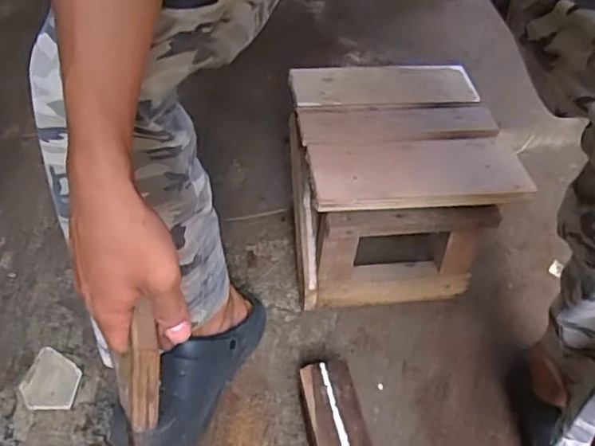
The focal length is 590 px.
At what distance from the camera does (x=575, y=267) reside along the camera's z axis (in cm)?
57.4

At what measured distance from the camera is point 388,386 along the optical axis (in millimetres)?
837

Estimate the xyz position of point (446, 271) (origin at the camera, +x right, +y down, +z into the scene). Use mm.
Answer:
(229, 76, 915)

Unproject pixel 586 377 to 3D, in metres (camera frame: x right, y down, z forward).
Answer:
(0.310, 0.166, 0.637)

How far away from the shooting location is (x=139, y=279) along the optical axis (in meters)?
0.380

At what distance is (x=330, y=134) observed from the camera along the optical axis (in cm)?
82.2

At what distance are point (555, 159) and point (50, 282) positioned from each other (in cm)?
102.3

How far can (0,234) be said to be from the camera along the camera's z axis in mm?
1038

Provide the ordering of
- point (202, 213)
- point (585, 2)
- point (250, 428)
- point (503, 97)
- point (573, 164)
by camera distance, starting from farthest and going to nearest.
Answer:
point (503, 97) → point (573, 164) → point (250, 428) → point (202, 213) → point (585, 2)

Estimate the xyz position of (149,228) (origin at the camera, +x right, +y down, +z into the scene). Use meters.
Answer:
(-0.094, 0.004, 0.378)

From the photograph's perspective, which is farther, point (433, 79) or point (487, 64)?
point (487, 64)

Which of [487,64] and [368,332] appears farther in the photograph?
[487,64]

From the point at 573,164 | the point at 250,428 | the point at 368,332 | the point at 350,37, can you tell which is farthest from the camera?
the point at 350,37

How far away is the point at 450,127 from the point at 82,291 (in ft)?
2.029

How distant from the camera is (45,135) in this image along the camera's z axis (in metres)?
0.480

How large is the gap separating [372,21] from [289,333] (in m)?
1.123

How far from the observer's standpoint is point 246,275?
98.3 cm

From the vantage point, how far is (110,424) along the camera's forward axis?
79.0 cm

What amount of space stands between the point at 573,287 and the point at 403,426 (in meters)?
0.339

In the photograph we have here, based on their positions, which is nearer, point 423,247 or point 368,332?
point 368,332

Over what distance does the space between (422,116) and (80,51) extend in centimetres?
59.2

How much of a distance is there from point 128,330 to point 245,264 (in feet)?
1.938

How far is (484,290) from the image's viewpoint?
99.5 centimetres
